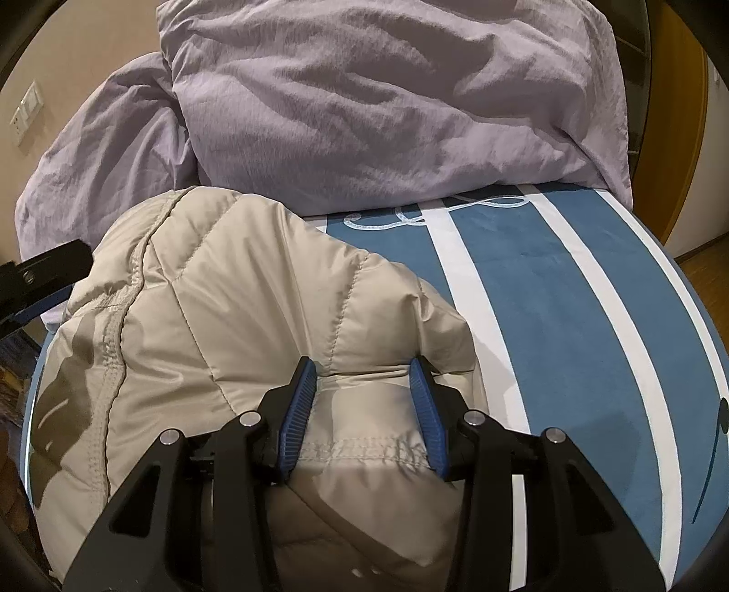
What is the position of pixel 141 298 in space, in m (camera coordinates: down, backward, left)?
(0.001, -0.098, 0.101)

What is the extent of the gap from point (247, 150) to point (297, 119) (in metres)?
0.060

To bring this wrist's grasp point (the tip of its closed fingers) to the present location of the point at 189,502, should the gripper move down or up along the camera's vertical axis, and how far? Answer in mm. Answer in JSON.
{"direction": "down", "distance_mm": 18}

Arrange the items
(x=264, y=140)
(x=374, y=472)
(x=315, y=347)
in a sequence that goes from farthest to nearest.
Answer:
(x=264, y=140)
(x=315, y=347)
(x=374, y=472)

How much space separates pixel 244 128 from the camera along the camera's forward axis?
0.219 metres

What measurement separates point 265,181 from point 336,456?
10.43 inches

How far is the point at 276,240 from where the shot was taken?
120 mm

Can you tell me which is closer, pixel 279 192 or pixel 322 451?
pixel 322 451

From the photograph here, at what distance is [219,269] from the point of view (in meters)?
0.111

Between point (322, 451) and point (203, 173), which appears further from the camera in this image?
point (203, 173)

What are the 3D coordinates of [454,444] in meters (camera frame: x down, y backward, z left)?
(0.042, -0.068, -0.025)

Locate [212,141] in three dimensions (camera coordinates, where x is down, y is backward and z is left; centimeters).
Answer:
(-16.3, -23.1, 15.9)

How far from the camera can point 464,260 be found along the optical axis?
0.228 metres

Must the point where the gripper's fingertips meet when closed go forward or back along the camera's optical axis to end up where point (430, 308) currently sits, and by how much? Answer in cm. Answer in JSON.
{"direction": "back", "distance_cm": 2.2}

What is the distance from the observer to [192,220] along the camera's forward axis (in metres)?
0.121

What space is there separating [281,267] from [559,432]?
0.400ft

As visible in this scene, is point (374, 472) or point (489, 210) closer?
point (374, 472)

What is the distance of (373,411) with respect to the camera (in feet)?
0.341

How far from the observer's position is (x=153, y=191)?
0.273 metres

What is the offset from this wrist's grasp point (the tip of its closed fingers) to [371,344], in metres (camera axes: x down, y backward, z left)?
(-0.017, 0.018, -0.002)

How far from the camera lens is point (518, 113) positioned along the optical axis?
8.77 inches

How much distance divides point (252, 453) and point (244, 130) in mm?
270

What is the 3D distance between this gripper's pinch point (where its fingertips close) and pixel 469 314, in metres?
0.103

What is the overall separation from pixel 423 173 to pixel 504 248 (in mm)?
107

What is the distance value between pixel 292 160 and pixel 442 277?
176mm

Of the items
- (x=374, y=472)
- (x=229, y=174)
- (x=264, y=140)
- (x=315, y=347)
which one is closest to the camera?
(x=374, y=472)

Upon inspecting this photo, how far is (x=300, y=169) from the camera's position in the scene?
0.248 m
